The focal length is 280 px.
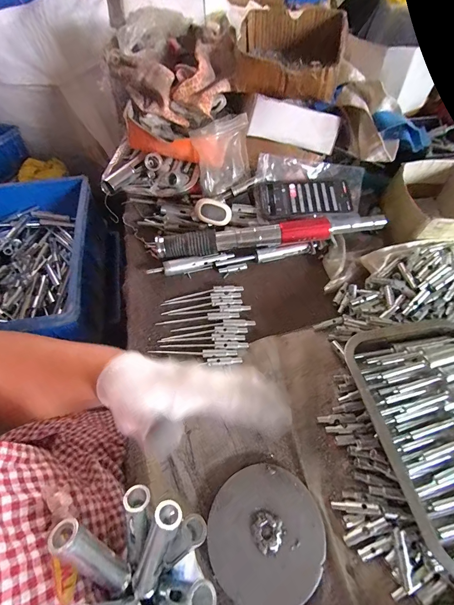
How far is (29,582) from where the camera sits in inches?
6.50

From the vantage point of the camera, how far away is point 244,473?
1.103 ft

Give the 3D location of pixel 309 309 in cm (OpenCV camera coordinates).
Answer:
(13.8, 1.1, 47.2)

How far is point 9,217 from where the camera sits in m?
0.691

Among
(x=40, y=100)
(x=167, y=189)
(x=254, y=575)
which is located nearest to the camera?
(x=254, y=575)

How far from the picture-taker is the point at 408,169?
0.528 m

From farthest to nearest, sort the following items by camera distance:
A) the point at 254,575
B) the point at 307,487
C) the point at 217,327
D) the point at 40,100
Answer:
the point at 40,100, the point at 217,327, the point at 307,487, the point at 254,575

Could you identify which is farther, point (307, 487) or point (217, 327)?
point (217, 327)

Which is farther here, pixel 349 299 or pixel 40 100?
pixel 40 100

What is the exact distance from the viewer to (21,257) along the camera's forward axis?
0.667 m

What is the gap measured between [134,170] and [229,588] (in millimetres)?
622

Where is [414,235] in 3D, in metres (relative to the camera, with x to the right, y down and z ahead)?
(0.321, -0.115, 0.481)

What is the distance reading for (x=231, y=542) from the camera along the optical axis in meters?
0.307

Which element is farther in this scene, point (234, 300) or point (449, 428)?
point (234, 300)

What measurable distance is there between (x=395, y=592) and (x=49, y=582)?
1.104 feet

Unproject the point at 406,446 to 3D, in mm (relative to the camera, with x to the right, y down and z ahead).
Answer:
(206, 165, 324)

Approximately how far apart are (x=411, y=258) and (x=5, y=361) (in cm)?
57.3

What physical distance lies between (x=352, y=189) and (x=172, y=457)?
523mm

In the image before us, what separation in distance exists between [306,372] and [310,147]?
42.2 cm

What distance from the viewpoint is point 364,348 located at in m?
0.394

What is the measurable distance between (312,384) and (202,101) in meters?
0.494

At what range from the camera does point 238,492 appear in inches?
12.88

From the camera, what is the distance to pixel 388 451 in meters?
0.326
